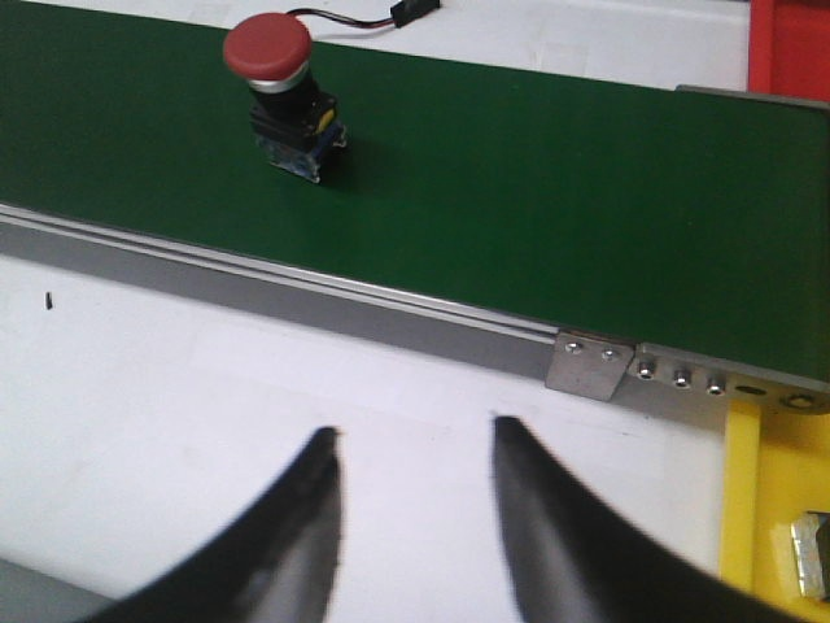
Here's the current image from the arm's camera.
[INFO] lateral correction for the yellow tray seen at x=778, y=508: right
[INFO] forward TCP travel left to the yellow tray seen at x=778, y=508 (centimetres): 15.0
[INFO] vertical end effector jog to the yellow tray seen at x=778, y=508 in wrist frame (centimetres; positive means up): -12.7
